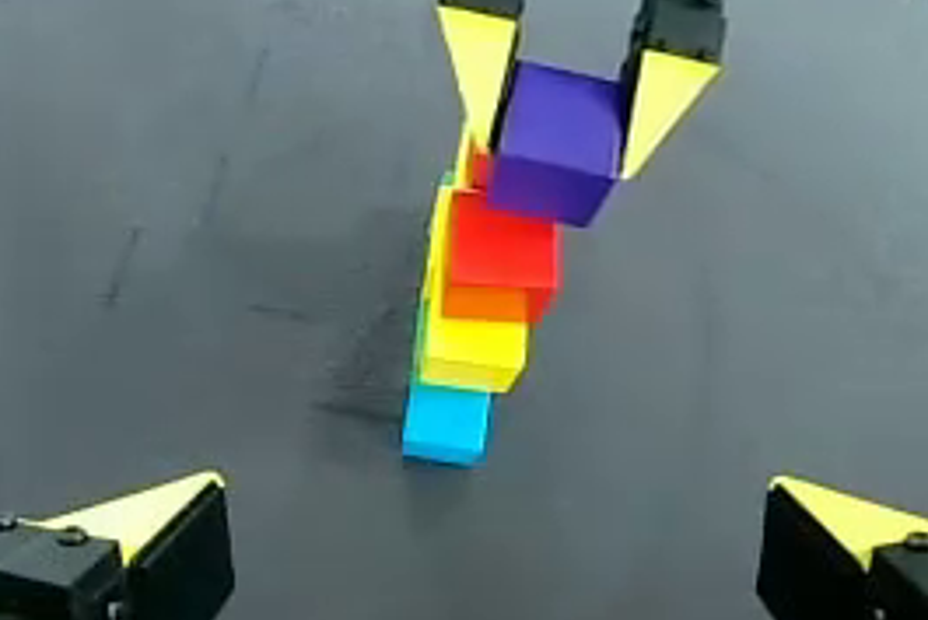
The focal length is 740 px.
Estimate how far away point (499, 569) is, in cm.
27.4
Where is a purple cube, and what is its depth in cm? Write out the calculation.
Position in the image: (555, 166)
Edges: (544, 219), (574, 75)
Size in pixels = sqrt((574 - 544)^2 + (219 - 75)^2) = 147 px
True size ≈ 3.9 cm
Distance = focal length * true size / size in pixels = 740 * 3.9 / 147 = 19.6 cm
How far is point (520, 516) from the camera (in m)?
0.286
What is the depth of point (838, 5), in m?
0.480
